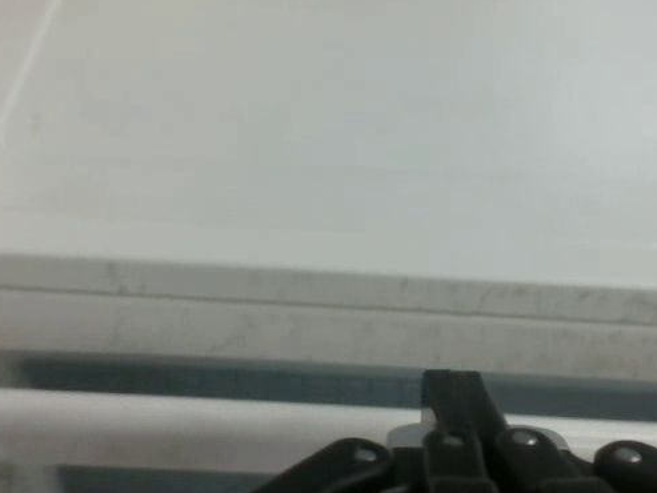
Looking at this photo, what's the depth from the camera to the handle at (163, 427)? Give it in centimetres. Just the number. 24.4
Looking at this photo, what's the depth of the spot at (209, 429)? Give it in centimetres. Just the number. 24.5
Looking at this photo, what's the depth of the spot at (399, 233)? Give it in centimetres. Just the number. 27.8
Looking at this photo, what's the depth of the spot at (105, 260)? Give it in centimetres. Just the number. 26.0
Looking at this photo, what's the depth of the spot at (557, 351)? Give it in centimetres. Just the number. 28.1
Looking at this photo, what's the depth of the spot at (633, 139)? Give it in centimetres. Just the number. 31.9
